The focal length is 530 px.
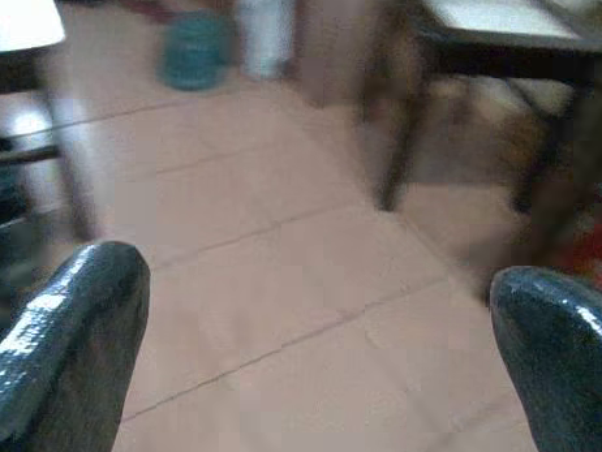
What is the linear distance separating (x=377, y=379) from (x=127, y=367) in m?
0.87

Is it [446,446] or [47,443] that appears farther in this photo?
[446,446]

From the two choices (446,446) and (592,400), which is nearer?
(592,400)

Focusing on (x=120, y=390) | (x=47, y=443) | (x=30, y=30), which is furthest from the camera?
(x=30, y=30)

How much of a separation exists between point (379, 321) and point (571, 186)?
0.40 metres

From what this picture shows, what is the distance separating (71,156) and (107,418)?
93.6 centimetres

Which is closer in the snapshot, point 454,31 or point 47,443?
point 47,443

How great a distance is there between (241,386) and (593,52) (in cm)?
87.3

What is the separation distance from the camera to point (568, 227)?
0.89m

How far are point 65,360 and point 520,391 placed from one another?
7.3 cm

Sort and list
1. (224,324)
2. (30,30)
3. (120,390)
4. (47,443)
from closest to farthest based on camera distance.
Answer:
(47,443) → (120,390) → (30,30) → (224,324)

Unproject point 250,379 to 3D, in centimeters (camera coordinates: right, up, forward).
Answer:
(-8.4, -26.0, 88.7)

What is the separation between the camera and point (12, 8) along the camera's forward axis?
845mm

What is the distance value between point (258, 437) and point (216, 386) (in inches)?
4.31

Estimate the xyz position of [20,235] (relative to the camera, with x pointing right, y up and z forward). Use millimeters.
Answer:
(-451, -15, 838)

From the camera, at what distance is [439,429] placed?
866 mm

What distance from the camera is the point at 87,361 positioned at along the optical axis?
0.07m

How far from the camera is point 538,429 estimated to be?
0.09 meters

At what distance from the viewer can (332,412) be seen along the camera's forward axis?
2.841ft

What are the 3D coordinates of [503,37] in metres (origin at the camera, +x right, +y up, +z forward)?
(0.368, 0.343, 0.982)

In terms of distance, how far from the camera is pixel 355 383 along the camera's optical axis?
0.91 m

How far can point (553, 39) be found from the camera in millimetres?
1003

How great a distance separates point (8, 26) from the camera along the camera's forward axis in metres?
0.80
